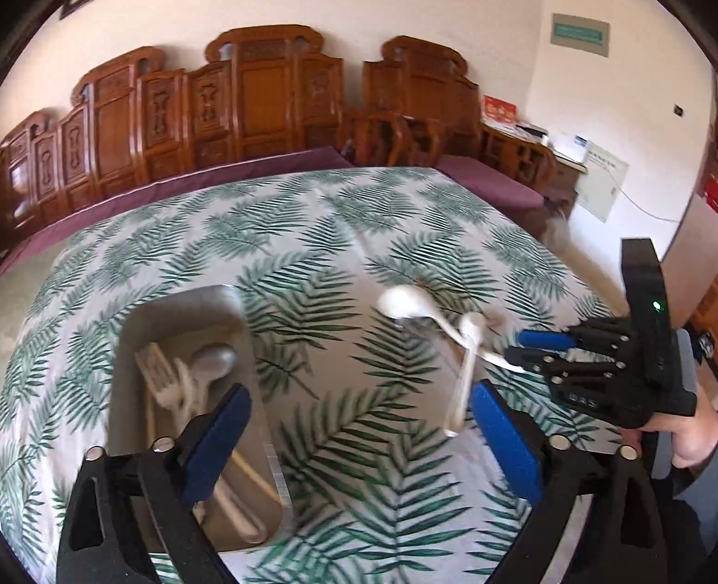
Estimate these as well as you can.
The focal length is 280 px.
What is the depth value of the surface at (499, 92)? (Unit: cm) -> 128.1 centimeters
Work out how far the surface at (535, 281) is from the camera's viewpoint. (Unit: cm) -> 36.9 centimeters
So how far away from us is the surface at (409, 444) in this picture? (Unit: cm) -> 19.4 centimeters
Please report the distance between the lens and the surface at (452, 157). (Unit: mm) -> 1254 millimeters
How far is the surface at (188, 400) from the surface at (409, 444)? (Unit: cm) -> 17.4 centimeters
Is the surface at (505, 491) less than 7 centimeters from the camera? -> no
